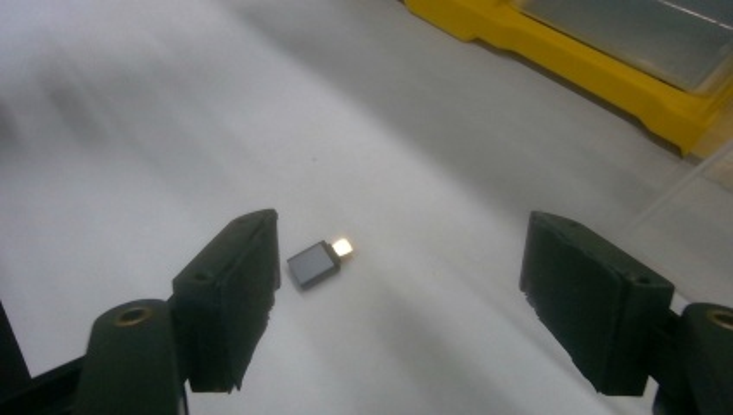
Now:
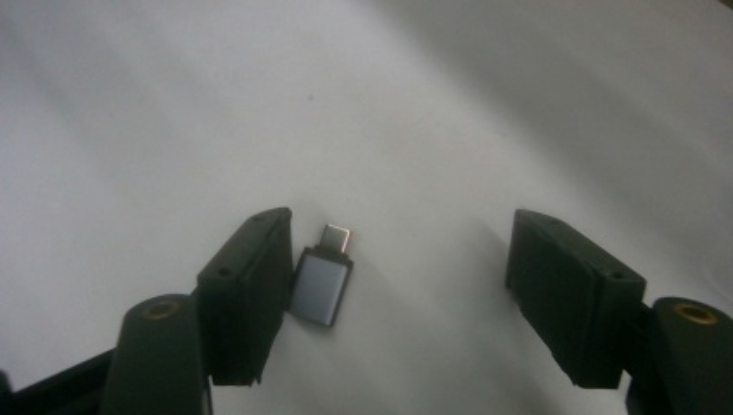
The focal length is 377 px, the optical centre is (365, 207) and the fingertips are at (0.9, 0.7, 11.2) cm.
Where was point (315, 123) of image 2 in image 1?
[317, 175]
